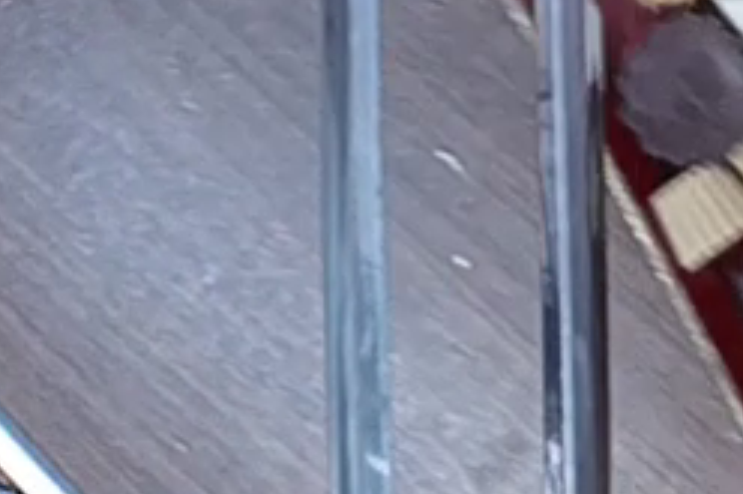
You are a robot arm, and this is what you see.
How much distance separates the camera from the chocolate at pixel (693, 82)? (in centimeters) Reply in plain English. About 20.3 centimetres.
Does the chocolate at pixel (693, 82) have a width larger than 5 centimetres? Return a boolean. false
